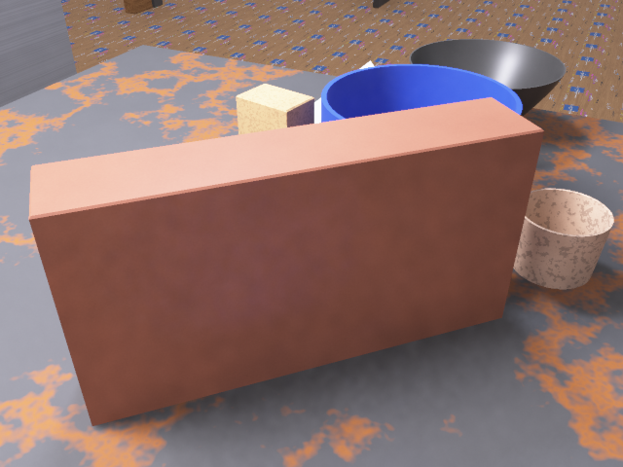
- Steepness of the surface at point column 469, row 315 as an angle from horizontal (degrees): 90 degrees
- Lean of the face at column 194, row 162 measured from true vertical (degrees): 90 degrees
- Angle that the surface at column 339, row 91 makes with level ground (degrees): 90 degrees
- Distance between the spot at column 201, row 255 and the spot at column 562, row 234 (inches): 7.5in
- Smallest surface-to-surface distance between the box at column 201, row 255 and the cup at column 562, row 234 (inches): 1.1in
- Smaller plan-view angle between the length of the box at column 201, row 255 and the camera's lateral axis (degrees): 20 degrees
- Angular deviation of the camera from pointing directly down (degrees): 56 degrees
